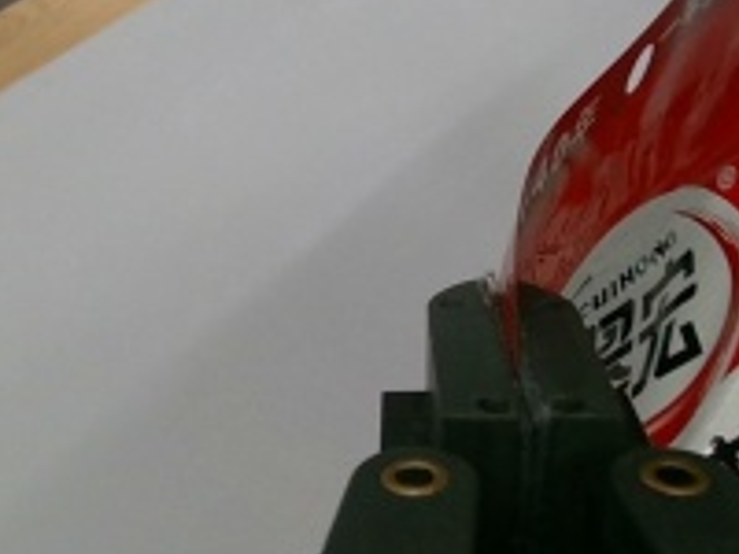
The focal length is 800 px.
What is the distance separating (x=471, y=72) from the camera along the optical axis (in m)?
0.354

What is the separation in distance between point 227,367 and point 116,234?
81 millimetres

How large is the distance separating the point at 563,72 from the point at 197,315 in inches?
7.37

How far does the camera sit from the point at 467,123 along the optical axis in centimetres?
33.7

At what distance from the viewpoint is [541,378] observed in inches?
3.30

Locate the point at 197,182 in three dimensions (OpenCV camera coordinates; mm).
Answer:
(-70, -38, 334)

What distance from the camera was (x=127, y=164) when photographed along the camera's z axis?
13.59 inches

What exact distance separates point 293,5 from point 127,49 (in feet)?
0.268

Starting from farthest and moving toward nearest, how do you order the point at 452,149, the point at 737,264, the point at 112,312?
the point at 452,149
the point at 112,312
the point at 737,264

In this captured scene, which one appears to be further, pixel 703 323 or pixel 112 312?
pixel 112 312

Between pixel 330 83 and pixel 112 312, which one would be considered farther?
pixel 330 83

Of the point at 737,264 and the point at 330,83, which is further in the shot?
the point at 330,83

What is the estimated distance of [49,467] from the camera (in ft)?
0.881

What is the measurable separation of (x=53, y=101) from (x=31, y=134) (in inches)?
0.83

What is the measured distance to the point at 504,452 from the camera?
0.079 metres

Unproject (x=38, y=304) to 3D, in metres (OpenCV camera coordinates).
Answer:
(-0.124, 0.011, 0.308)

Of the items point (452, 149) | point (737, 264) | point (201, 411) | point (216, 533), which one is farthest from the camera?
point (452, 149)

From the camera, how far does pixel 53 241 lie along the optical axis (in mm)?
325

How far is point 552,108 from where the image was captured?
1.104ft

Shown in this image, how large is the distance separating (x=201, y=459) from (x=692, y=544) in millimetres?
221

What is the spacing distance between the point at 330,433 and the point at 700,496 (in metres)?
0.203

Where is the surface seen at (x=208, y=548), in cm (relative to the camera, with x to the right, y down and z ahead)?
(-4.9, 8.4, 24.6)

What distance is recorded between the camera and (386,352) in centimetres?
27.9
